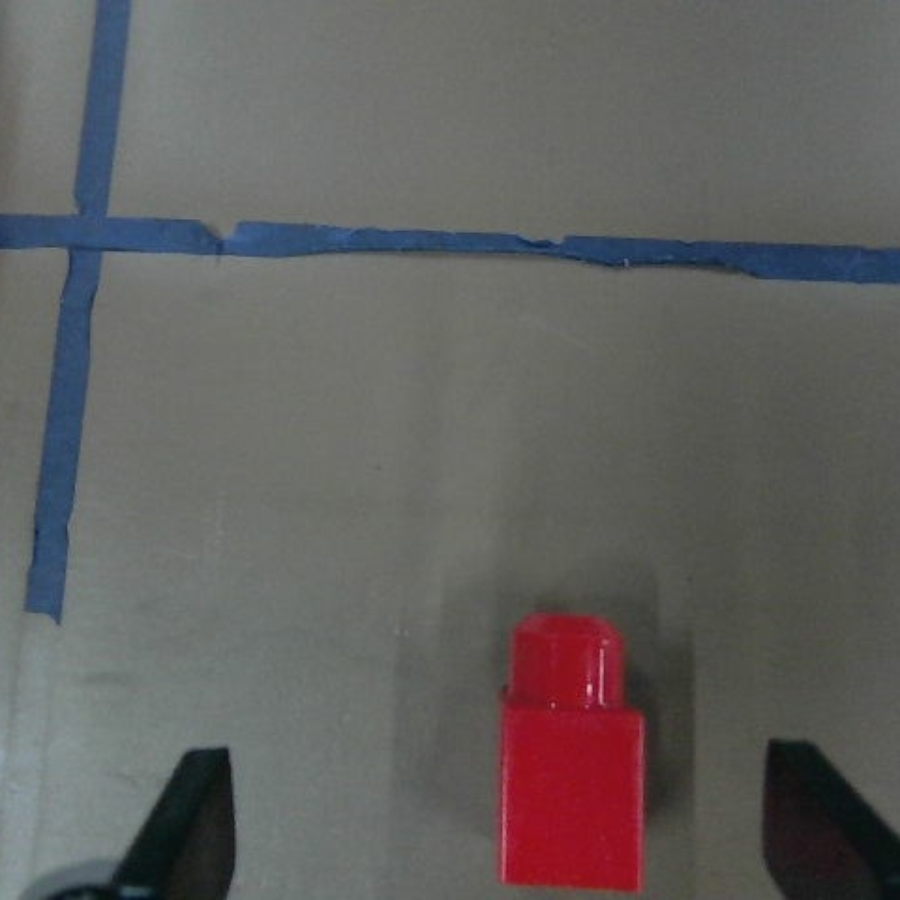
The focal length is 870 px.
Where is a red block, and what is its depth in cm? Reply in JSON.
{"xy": [569, 726], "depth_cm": 18.9}
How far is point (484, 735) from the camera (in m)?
0.221
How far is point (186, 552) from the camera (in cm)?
23.0
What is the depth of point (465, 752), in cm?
22.1
